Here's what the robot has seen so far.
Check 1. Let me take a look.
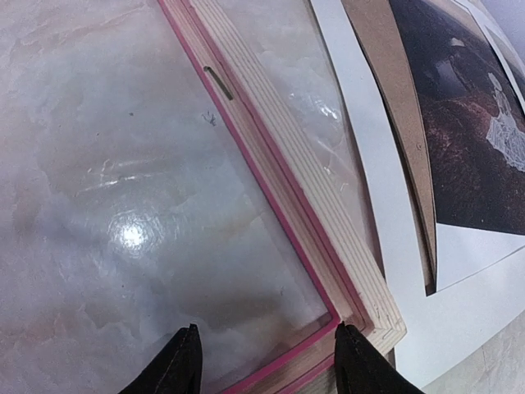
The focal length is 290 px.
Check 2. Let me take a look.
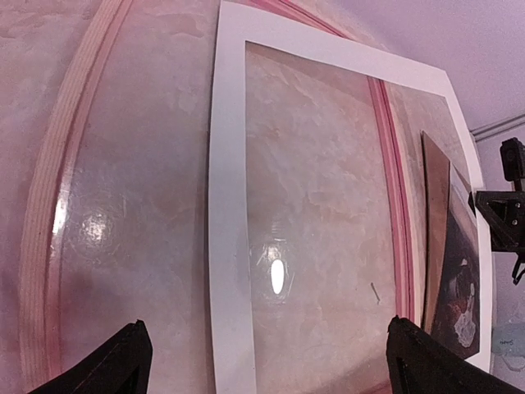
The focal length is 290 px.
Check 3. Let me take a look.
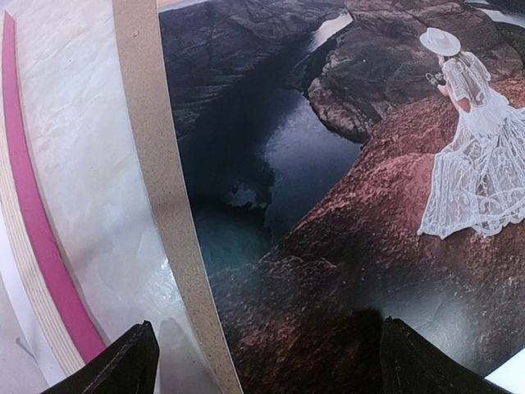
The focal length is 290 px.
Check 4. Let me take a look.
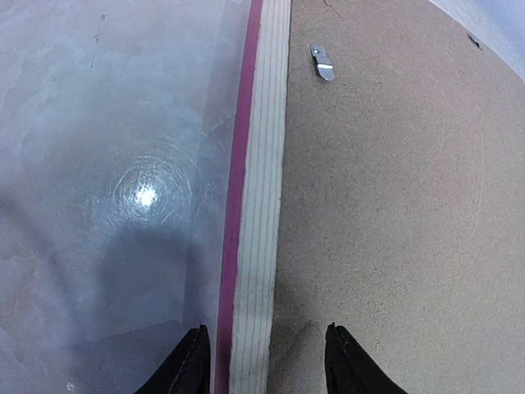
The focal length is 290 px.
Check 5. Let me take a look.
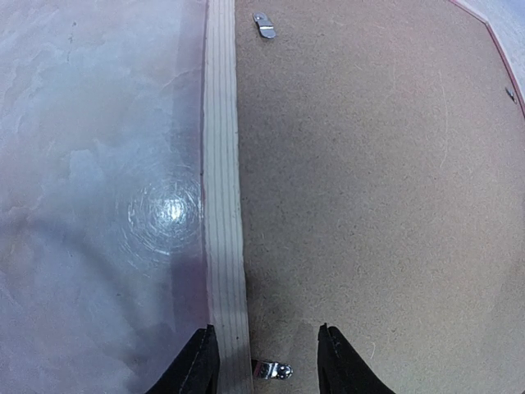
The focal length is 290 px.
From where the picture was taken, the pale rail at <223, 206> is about 4.5 inches away.
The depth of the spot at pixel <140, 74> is 4.9 inches.
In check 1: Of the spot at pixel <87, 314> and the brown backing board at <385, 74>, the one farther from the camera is the brown backing board at <385, 74>.
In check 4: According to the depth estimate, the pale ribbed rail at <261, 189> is 3.9 inches from the camera.
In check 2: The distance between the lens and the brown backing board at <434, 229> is 13.5 inches.
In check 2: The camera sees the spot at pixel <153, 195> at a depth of 6.5 inches.
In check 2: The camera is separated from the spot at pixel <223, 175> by 7.7 inches.
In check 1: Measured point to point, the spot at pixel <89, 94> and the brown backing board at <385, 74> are 6.6 inches apart.
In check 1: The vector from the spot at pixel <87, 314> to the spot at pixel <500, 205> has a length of 10.3 inches.
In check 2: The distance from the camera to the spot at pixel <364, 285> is 9.7 inches.
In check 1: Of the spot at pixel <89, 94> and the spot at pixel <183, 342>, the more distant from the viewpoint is the spot at pixel <89, 94>.
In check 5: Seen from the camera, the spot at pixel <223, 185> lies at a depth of 4.6 inches.
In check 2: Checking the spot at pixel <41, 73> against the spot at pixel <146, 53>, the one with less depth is the spot at pixel <41, 73>.
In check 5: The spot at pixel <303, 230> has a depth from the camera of 4.9 inches.
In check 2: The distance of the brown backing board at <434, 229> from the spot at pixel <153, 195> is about 13.7 inches.
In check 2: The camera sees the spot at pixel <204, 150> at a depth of 7.5 inches.
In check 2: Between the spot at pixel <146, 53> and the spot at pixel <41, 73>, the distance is 3.1 inches.
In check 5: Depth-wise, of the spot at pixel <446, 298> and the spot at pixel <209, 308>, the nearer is the spot at pixel <209, 308>.
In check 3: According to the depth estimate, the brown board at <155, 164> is 4.8 inches from the camera.
